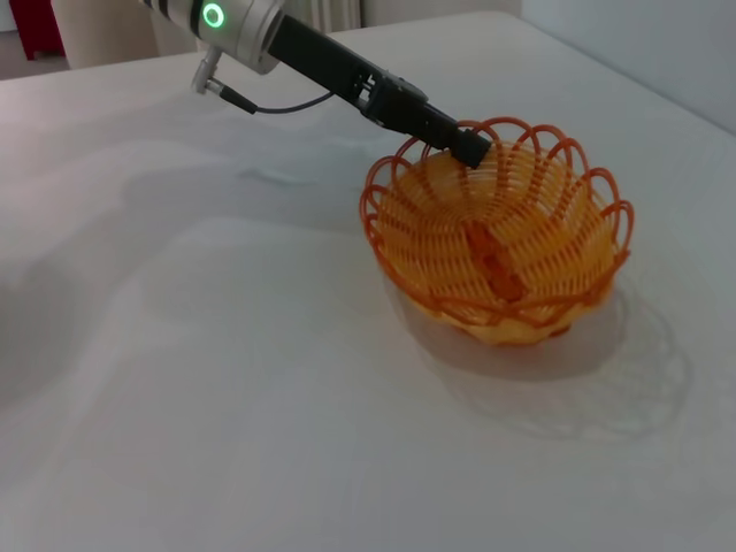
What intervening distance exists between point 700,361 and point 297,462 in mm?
192

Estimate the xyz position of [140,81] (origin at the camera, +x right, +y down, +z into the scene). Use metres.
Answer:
(-0.218, -0.183, 0.653)

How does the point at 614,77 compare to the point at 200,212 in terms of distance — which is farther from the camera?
the point at 614,77

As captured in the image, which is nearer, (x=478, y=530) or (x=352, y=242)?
(x=478, y=530)

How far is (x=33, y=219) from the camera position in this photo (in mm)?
456

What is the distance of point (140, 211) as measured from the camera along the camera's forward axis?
0.460m

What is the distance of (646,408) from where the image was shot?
0.305 m

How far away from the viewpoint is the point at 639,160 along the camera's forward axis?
0.492 m

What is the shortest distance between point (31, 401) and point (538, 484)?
228 mm

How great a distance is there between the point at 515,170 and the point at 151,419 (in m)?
0.247

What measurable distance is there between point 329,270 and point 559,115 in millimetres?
268

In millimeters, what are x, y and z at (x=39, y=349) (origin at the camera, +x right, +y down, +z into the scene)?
(-168, 36, 352)

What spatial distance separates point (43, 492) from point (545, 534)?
7.76 inches

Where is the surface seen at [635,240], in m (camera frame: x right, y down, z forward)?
(0.152, -0.021, 0.410)

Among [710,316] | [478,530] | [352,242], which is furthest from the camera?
[352,242]

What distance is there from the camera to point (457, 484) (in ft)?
0.907

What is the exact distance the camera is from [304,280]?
392 millimetres

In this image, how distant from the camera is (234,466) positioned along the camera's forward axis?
0.288m

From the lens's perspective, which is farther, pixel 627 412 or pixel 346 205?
pixel 346 205

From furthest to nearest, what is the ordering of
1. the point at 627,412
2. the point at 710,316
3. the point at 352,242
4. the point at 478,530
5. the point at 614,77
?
the point at 614,77 → the point at 352,242 → the point at 710,316 → the point at 627,412 → the point at 478,530

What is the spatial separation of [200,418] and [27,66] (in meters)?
2.403

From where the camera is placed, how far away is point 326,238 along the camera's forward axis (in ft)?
1.396

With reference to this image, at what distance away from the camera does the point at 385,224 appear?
38.8 centimetres
